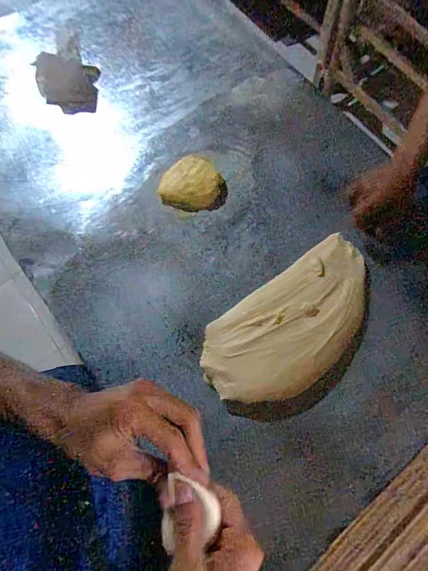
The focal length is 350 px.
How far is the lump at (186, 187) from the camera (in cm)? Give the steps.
Opposite edges: (158, 183), (223, 183)
Actual span ≈ 11.1 cm
Apparent span = 223 − 158 = 65 px
Distance = focal length × actual span ÷ apparent span = 350 × 11.1 ÷ 65 = 59.8 cm
